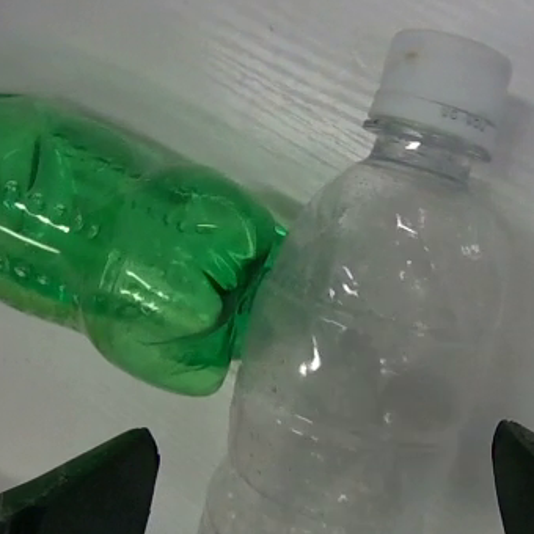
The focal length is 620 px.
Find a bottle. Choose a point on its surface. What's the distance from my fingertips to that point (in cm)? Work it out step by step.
Where the fingertips would meet: pixel (323, 436), depth ~ 14.9 cm
Bottle: pixel (379, 300), depth ~ 15.5 cm
Ahead = object depth - fingertip depth = 15.5 - 14.9 = 0.6 cm
Right of the fingertips ~ 1.4 cm
Down from the fingertips ~ -3.3 cm
Total distance = sqrt(ahead**2 + right**2 + down**2) = sqrt(0.6**2 + 1.4**2 + (-3.3)**2) = 3.6 cm
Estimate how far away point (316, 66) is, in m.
0.187
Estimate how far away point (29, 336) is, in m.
0.235
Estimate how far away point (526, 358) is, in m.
0.187
